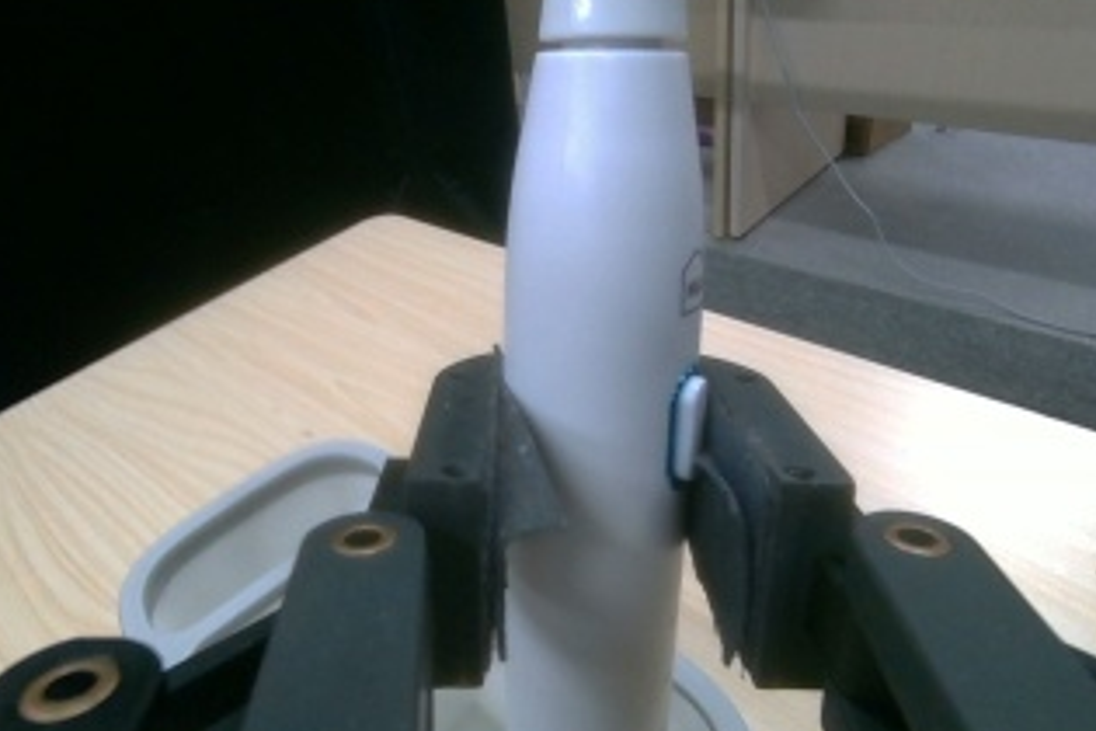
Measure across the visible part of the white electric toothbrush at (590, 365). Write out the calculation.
Physical span ≈ 2.2 cm
Endpoints: (506, 365), (694, 365)
Span in pixels = 694 - 506 = 188 px
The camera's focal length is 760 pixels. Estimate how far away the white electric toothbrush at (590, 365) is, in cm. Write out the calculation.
Depth = focal length * physical span / span in pixels = 760 * 2.2 / 188 = 8.9 cm
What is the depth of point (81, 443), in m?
0.42
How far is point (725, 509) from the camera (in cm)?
8.0
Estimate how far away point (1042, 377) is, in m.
1.43
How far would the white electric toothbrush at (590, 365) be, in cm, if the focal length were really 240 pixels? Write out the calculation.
Depth = focal length * physical span / span in pixels = 240 * 2.2 / 188 = 2.8 cm
